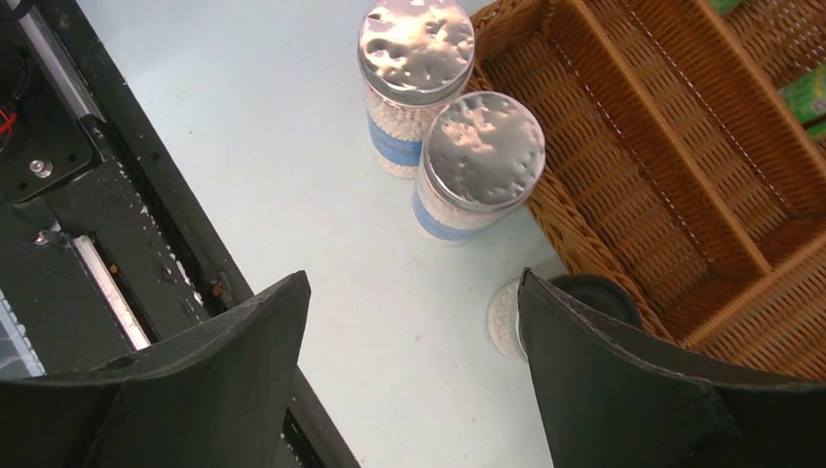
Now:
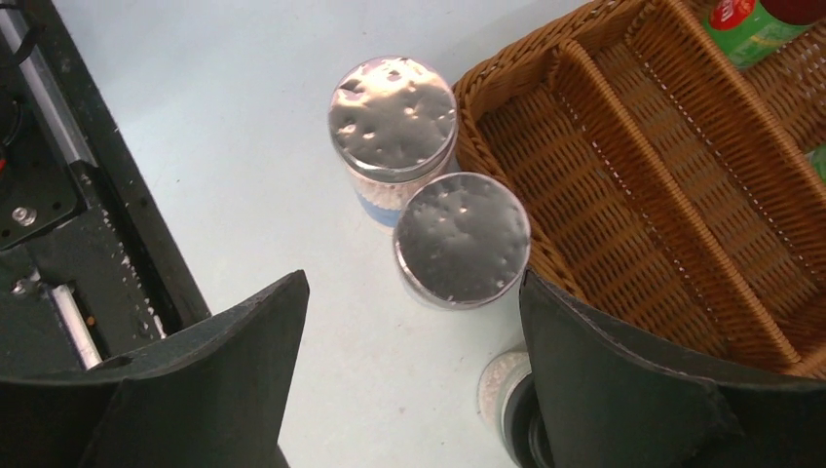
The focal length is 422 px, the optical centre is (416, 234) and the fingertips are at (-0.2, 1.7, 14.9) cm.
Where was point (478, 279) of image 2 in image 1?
[501, 183]
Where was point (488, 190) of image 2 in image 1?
[506, 107]
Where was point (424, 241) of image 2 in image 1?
[452, 152]
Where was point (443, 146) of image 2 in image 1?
[465, 69]
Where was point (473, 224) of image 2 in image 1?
[494, 137]
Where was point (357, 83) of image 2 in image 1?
[383, 13]
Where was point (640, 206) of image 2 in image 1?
[629, 143]
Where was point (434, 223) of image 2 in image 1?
[461, 136]
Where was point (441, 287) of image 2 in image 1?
[468, 192]
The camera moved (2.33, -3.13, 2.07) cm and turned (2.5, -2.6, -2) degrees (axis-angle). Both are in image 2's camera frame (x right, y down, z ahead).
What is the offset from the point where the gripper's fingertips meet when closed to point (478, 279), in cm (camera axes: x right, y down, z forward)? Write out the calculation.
Same point in image 1: (501, 183)
Lens distortion: small
Corrected for the turn = (501, 183) rotated by (-2.5, 2.6, 2) degrees = (522, 205)
Disparity in y = 205 - 279 = -74 px
Pixels from centre = 205 - 234 = -29 px
Depth = (focal length × move down - pixels from centre × move ahead) / disparity = (422 × (-3.13) - (-29) × 2.07) / (-74) = (-1320.86 - (-60.03)) / (-74) = -1260.83 / (-74) = 17.0 cm
Right of the camera = (x - centre x) × depth / focal length = (478 - 416) × 17.0 / 422 = 2.5 cm
Down from the camera = (y - centre y) × depth / focal length = (279 - 234) × 17.0 / 422 = 1.8 cm
From the fingertips = (right, down, depth) - fingertips = (2.5, 1.8, 17.0) - (-0.2, 1.7, 14.9) = (2.7, 0.1, 2.1) cm
If I closed now, would that point be between the fingertips? maybe
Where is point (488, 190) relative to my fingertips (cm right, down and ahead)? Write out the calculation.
Same point in image 1: (506, 107)
Lens distortion: small
Corrected for the turn = (506, 107) rotated by (-2.5, 2.6, 2) degrees = (529, 129)
Disparity in y = 129 - 190 = -61 px
Pixels from centre = 129 - 234 = -105 px
Depth = (focal length × move down - pixels from centre × move ahead) / disparity = (422 × (-3.13) - (-105) × 2.07) / (-61) = (-1320.86 - (-217.35)) / (-61) = -1103.51 / (-61) = 18.1 cm
Right of the camera = (x - centre x) × depth / focal length = (488 - 416) × 18.1 / 422 = 3.1 cm
Down from the camera = (y - centre y) × depth / focal length = (190 - 234) × 18.1 / 422 = -1.9 cm
From the fingertips = (right, down, depth) - fingertips = (3.1, -1.9, 18.1) - (-0.2, 1.7, 14.9) = (3.3, -3.6, 3.2) cm
If I closed now, would that point be between the fingertips? no
